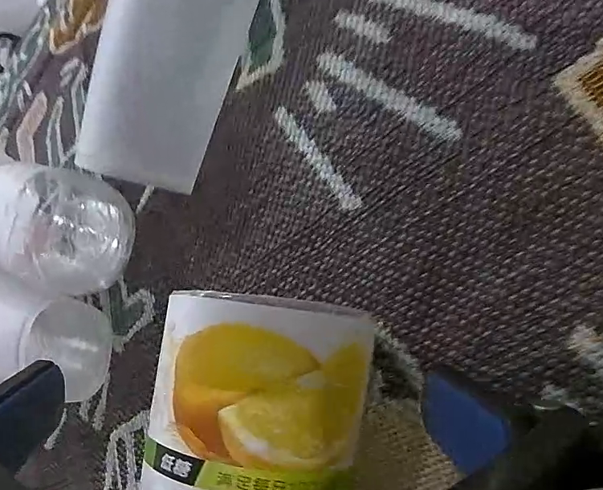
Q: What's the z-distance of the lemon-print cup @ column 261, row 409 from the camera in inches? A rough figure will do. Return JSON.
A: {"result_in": 4}
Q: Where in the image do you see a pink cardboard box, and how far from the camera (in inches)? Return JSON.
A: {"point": null, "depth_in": null}
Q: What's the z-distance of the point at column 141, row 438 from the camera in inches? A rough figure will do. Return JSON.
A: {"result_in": 10}
